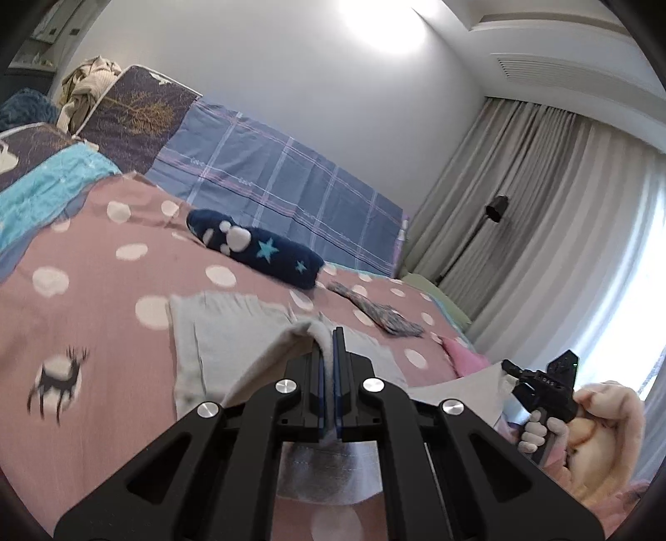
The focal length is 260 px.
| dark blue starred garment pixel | 254,249 |
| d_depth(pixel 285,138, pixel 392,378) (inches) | 27.2 |
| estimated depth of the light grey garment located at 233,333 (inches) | 14.2 |
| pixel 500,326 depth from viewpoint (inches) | 48.3 |
